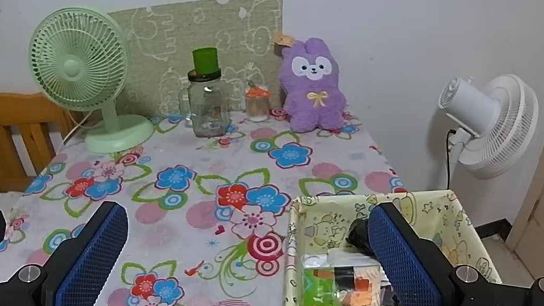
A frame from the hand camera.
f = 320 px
Operator: In the camera image, which way does the gripper travel when it goes straight from the green desk fan at (x=79, y=54) over to the purple plush toy: right or left?
Robot: Right.
Operator: Which way do you tap the purple plush toy, right or left in this view, to close the gap between it and the white floor fan at (x=496, y=120)?
Robot: Right.
Operator: Would the green desk fan at (x=79, y=54) be cut away before the middle if you cropped the photo bit by bit from its right side?
Robot: No.
Operator: If the robot shifts sideways to the camera's left, does it go away from or toward the white floor fan at (x=496, y=120)?
Robot: Away from.
